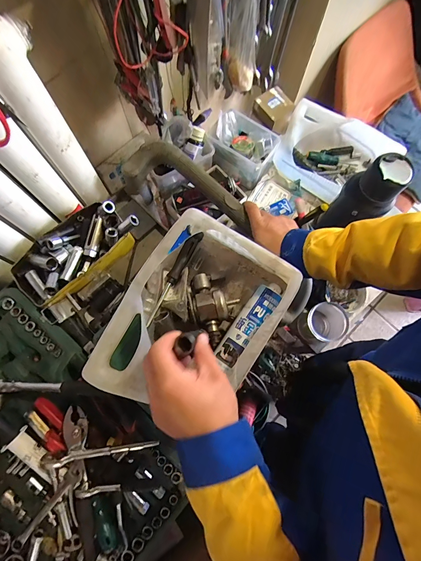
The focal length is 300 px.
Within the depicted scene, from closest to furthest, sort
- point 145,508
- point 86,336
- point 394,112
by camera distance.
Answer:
point 145,508
point 86,336
point 394,112

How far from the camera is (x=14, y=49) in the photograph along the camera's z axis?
389 millimetres

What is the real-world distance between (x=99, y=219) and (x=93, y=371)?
33.6 centimetres

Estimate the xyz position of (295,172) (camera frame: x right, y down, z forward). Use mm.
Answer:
(210, -268, 732)

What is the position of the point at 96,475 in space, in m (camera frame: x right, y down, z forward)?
(-0.202, 0.348, 0.525)

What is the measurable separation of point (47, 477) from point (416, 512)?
0.551 meters

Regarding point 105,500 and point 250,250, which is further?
point 105,500

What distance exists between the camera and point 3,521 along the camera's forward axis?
513 millimetres

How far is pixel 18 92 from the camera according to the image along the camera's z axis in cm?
42.5

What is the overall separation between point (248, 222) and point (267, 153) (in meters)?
0.242

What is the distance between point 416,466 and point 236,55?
0.908 metres

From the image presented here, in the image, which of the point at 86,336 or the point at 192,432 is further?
the point at 86,336

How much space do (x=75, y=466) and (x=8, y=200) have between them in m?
0.488

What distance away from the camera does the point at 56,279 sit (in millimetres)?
595

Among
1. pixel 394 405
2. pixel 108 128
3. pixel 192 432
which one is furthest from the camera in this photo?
pixel 108 128

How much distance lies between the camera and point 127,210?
68.0cm

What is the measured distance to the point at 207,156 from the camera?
2.299 feet

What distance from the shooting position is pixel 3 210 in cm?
55.3

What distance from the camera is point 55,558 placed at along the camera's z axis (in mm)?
497

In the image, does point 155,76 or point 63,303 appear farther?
point 63,303

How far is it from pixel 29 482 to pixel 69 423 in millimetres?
132

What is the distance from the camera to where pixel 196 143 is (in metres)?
0.683

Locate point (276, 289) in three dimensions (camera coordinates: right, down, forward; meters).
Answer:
(0.102, 0.014, 0.455)
